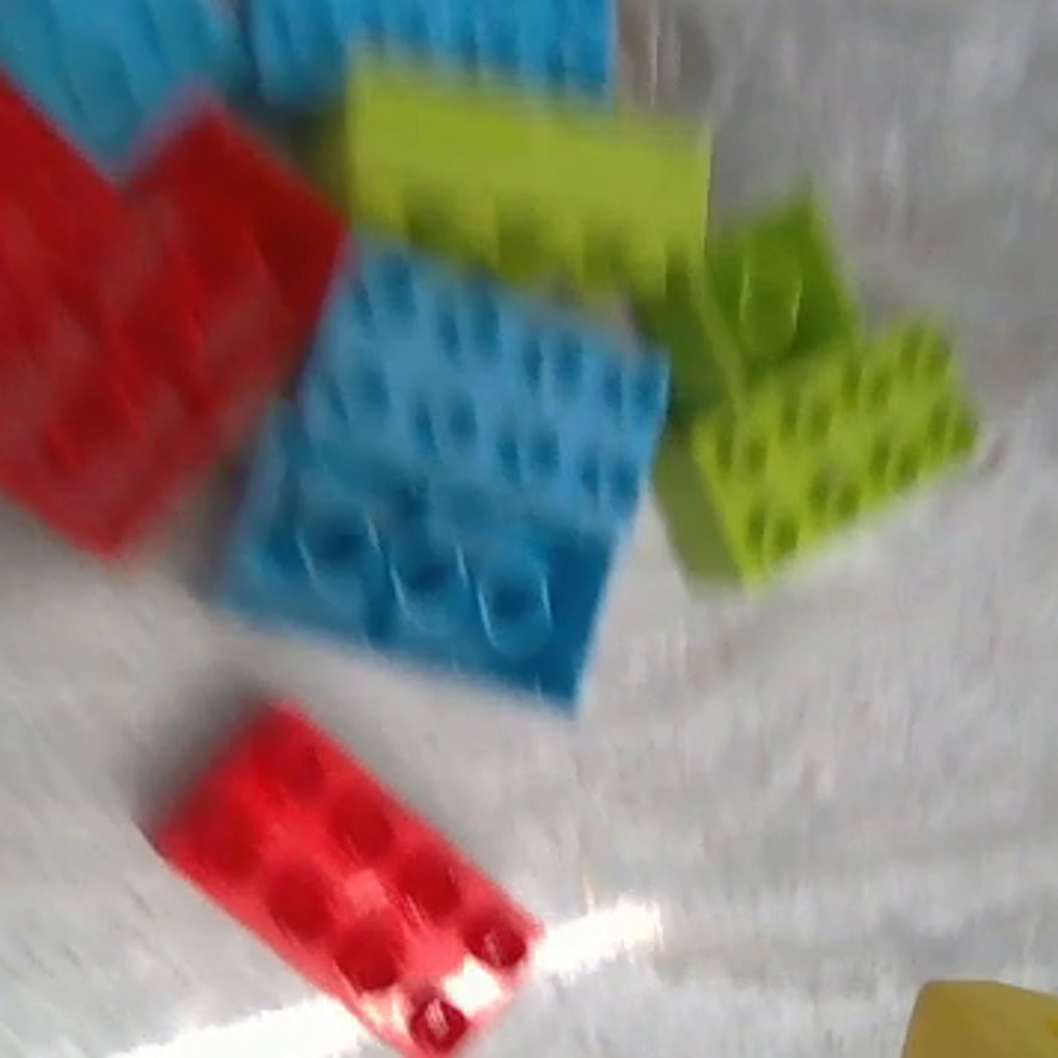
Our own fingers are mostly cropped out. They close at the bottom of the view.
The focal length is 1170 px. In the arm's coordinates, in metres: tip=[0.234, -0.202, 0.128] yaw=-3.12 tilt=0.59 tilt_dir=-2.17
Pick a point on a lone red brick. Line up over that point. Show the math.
Lone red brick: pixel (346, 884)
Where the gripper would land: (179, 846)
Offset right in the picture: about 0.027 m
Offset up in the picture: about -0.008 m
Picture right, in the arm's axes = (cos(yaw), sin(yaw)) = (cos(-3.12), sin(-3.12)) = (-1.000, -0.022)
Picture up, in the arm's axes = (-sin(yaw), cos(yaw)) = (0.022, -1.000)
Move = offset right * picture right + offset up * picture up = 0.027 * (-1.000, -0.022) + (-0.008) * (0.022, -1.000) = (-0.027, 0.007) m
New position = tip + move = (0.234, -0.202) + (-0.027, 0.007) = (0.207, -0.195) m
Distance to move = sqrt((-0.027)^2 + 0.007^2) = 0.028 m
Lined up already (within 0.02 m)? 0.028 >= 0.02, so no
